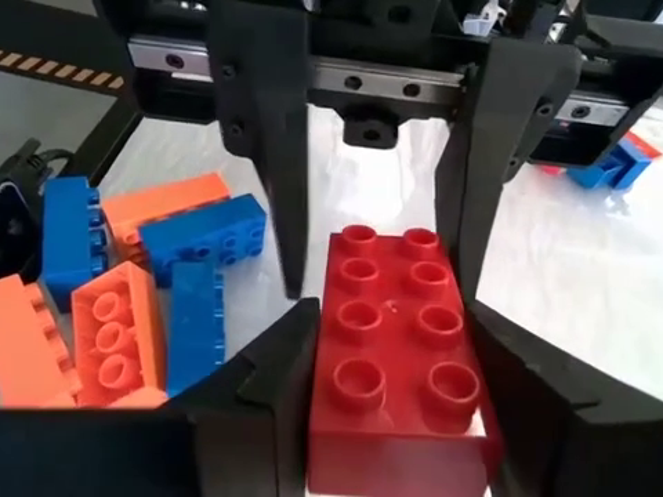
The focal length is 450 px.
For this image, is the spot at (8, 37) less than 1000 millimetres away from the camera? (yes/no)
no

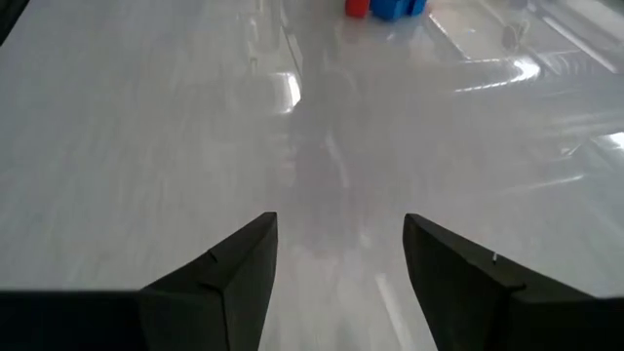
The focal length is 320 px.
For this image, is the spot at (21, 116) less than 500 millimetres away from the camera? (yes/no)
yes

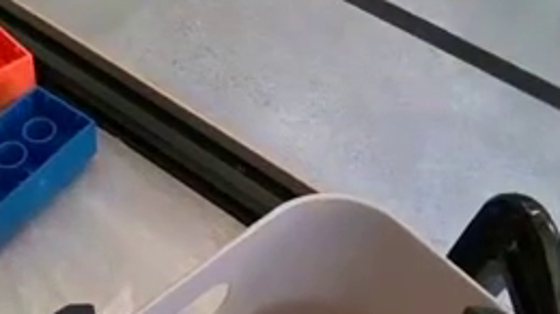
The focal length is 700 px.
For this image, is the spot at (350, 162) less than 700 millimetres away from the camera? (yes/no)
no

